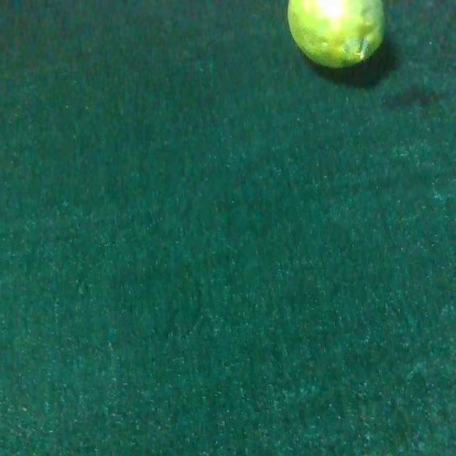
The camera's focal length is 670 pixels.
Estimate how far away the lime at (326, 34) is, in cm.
48.1
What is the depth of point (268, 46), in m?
0.53
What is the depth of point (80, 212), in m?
0.45
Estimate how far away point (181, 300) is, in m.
0.41
